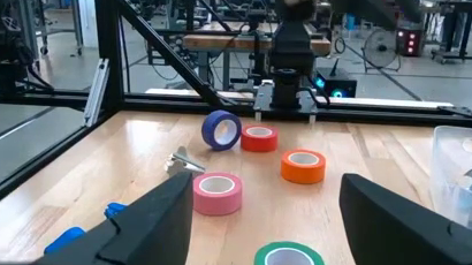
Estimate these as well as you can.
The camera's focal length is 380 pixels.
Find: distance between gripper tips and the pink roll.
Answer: 35.5cm
